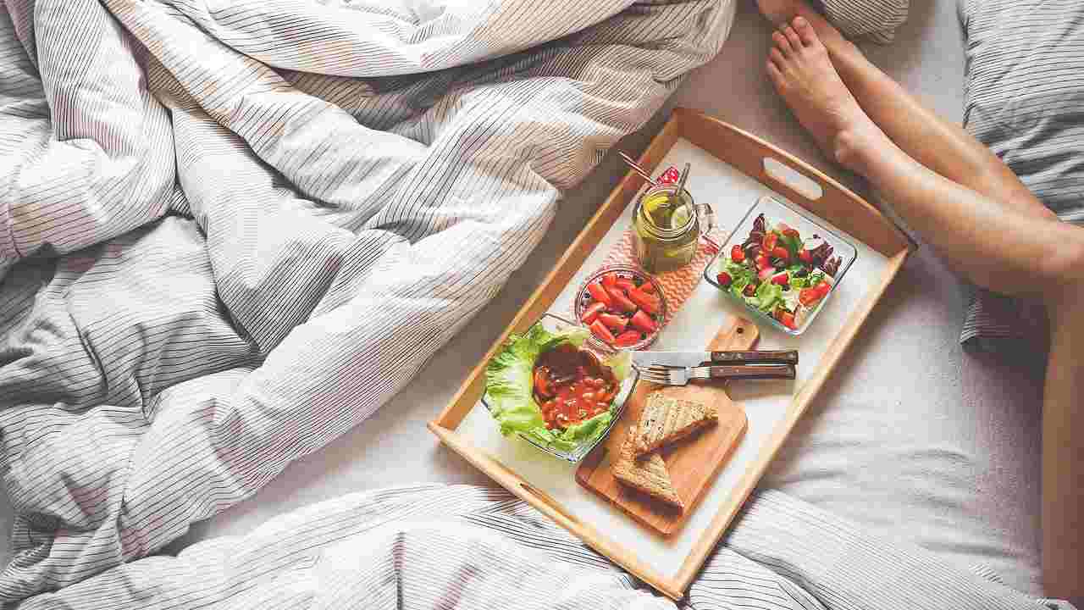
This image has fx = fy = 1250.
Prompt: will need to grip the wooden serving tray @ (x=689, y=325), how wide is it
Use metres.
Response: ~0.36 metres

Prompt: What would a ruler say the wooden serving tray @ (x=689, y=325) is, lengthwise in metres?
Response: ~0.56 metres

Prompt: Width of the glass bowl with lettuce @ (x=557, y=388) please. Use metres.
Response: ~0.16 metres

